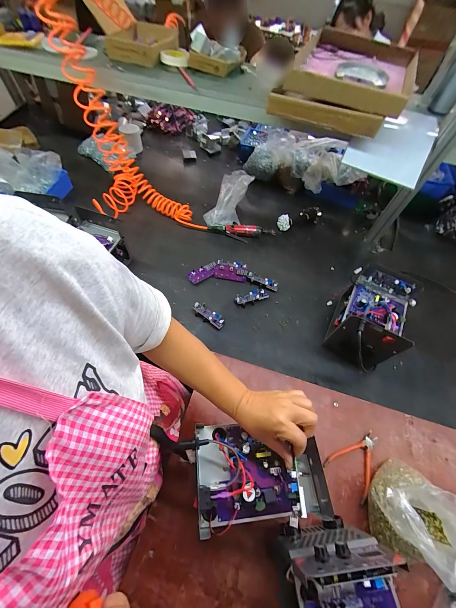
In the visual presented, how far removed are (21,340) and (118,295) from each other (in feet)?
0.336

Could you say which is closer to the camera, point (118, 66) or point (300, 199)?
point (118, 66)

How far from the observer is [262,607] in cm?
43.3

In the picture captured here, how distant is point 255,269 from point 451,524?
2.468 ft

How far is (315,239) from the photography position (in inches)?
39.79

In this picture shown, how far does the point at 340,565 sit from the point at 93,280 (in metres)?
0.502

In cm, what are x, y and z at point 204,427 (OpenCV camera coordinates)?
(-4.7, 23.8, 46.6)

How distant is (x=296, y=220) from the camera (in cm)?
105.8

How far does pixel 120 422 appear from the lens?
0.763 feet

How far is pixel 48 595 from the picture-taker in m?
0.159

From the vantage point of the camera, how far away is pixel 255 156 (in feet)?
3.709

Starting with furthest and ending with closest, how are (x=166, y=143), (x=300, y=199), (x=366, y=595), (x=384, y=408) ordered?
(x=166, y=143), (x=300, y=199), (x=384, y=408), (x=366, y=595)

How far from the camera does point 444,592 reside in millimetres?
455

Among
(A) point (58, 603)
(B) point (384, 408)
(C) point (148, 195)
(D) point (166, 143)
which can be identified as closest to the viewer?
(A) point (58, 603)

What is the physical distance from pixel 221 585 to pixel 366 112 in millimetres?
1088

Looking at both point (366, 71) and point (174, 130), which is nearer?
point (366, 71)

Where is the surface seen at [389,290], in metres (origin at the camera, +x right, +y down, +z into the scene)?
(0.460, -0.037, 0.716)

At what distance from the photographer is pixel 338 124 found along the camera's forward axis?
0.668 meters

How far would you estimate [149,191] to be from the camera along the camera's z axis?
3.209 feet

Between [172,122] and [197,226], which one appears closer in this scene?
[197,226]

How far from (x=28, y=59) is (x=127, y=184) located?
467 millimetres

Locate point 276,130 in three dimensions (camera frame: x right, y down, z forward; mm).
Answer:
(223, -811, 1172)

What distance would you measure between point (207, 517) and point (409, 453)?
0.497 meters
